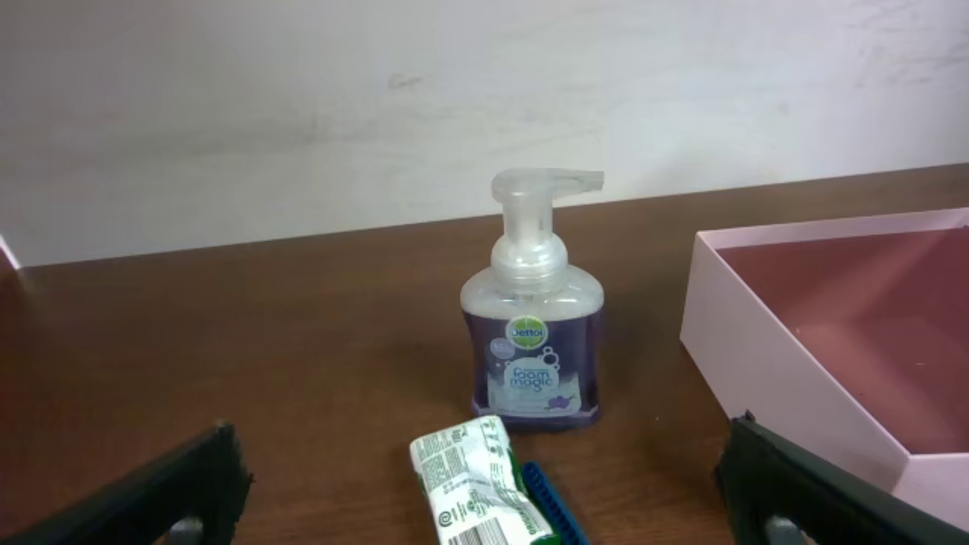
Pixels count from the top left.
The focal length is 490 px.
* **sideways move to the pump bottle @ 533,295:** 2.6 centimetres right
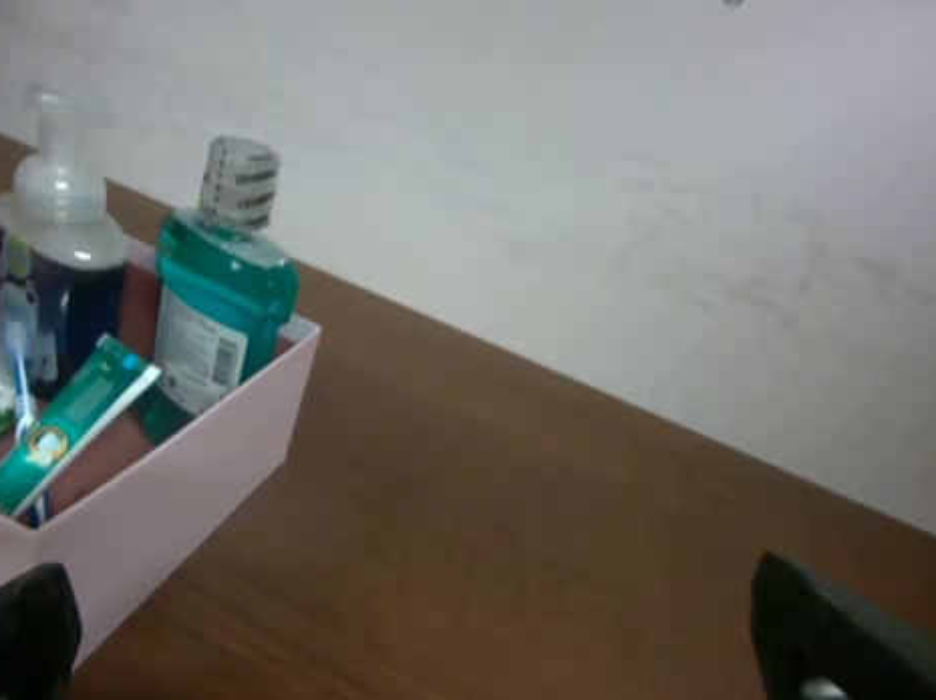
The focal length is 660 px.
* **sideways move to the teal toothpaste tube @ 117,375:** 13.8 centimetres left
